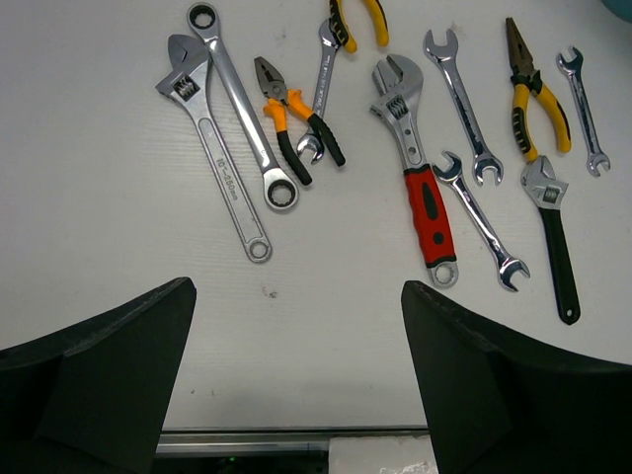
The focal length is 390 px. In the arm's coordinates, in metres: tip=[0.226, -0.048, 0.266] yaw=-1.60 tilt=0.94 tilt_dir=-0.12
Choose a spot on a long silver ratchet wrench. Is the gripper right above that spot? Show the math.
Long silver ratchet wrench: at (279, 188)
Going straight down, the gripper lands at: (277, 273)
Offset right in the image ≈ 0.001 m
Offset up in the image ≈ 0.088 m
Image right, in the arm's axes = (cos(yaw), sin(yaw)) = (cos(-1.60), sin(-1.60)) = (-0.029, -1.000)
Image up, in the arm's axes = (-sin(yaw), cos(yaw)) = (1.000, -0.029)
Move = offset right * image right + offset up * image up = 0.001 * (-0.029, -1.000) + 0.088 * (1.000, -0.029) = (0.088, -0.004) m
Target = tip + move = (0.226, -0.048) + (0.088, -0.004) = (0.314, -0.052) m
Distance to move = sqrt(0.088^2 + (-0.004)^2) = 0.088 m
Lined up (within 0.02 m)? 0.088 >= 0.02, so no
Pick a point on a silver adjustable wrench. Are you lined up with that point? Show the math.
Silver adjustable wrench: at (185, 86)
Going straight down, the gripper lands at: (277, 273)
Offset right in the image ≈ -0.095 m
Offset up in the image ≈ 0.187 m
Image right, in the arm's axes = (cos(yaw), sin(yaw)) = (cos(-1.60), sin(-1.60)) = (-0.029, -1.000)
Image up, in the arm's axes = (-sin(yaw), cos(yaw)) = (1.000, -0.029)
Move = offset right * image right + offset up * image up = -0.095 * (-0.029, -1.000) + 0.187 * (1.000, -0.029) = (0.190, 0.090) m
Target = tip + move = (0.226, -0.048) + (0.190, 0.090) = (0.416, 0.042) m
Distance to move = sqrt(0.190^2 + 0.090^2) = 0.210 m
Lined up (within 0.02 m)? 0.210 >= 0.02, so no
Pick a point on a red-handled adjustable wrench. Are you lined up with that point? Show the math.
Red-handled adjustable wrench: at (398, 78)
Going straight down, the gripper lands at: (277, 273)
Offset right in the image ≈ 0.128 m
Offset up in the image ≈ 0.210 m
Image right, in the arm's axes = (cos(yaw), sin(yaw)) = (cos(-1.60), sin(-1.60)) = (-0.029, -1.000)
Image up, in the arm's axes = (-sin(yaw), cos(yaw)) = (1.000, -0.029)
Move = offset right * image right + offset up * image up = 0.128 * (-0.029, -1.000) + 0.210 * (1.000, -0.029) = (0.206, -0.134) m
Target = tip + move = (0.226, -0.048) + (0.206, -0.134) = (0.432, -0.182) m
Distance to move = sqrt(0.206^2 + (-0.134)^2) = 0.246 m
Lined up (within 0.02 m)? 0.246 >= 0.02, so no
